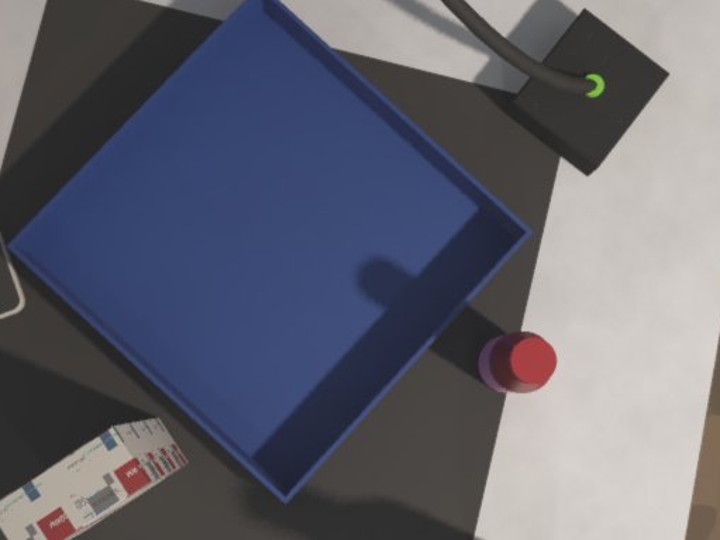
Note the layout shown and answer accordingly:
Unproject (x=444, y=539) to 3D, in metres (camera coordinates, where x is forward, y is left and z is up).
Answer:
(0.849, -0.063, -0.202)

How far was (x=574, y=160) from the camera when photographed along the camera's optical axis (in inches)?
34.01

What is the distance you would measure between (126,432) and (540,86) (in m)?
0.390

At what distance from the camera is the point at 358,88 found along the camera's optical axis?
860mm

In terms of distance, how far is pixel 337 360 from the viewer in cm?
85.8

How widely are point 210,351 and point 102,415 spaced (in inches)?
3.66

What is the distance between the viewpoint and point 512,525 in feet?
2.795

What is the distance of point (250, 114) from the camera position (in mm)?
876

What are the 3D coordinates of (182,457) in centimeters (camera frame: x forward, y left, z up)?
(84.1, 13.1, -13.8)

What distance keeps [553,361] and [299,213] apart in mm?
242

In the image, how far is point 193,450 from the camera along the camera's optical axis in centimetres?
85.3

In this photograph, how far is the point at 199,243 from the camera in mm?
865

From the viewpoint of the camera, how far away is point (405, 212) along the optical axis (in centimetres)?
87.1

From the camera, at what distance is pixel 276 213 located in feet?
2.850

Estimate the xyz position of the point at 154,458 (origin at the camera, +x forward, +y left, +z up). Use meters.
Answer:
(0.736, 0.132, -0.122)

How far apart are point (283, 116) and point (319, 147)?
3.6cm
